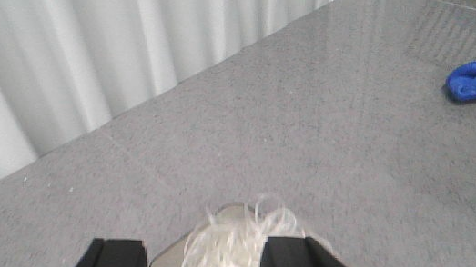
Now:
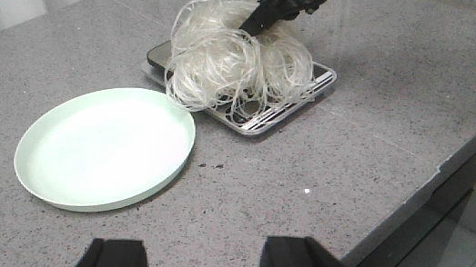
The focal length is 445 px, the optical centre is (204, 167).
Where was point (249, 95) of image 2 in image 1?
out of view
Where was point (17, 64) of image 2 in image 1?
[0, 250]
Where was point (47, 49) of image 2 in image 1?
[35, 225]
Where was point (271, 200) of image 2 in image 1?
out of view
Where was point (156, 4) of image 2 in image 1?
[160, 149]
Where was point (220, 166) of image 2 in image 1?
out of view
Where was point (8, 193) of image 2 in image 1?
out of view
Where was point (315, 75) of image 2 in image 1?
out of view
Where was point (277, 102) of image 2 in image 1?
out of view
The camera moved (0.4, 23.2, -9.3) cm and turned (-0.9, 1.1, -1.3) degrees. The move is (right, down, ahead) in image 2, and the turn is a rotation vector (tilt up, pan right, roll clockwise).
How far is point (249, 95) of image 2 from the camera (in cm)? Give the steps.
Same point in image 1: out of view, so can't triangulate
Depth by eye ≈ 47.4 cm
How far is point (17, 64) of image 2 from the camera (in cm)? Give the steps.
Same point in image 1: (0, 250)
Lens distortion: small
Corrected for the turn = (0, 250) rotated by (0.9, -1.1, 1.3) degrees = (-12, 239)
Parallax in y = 239 - 64 = 175 px
Pixels from centre = 239 - 167 = 72 px
Depth = (focal length * move down - pixels from centre * move ahead) / parallax = (445 * 23.2 - 72 * (-9.3)) / 175 = (10324 - (-669.6)) / 175 = 10993.6 / 175 = 62.8 cm
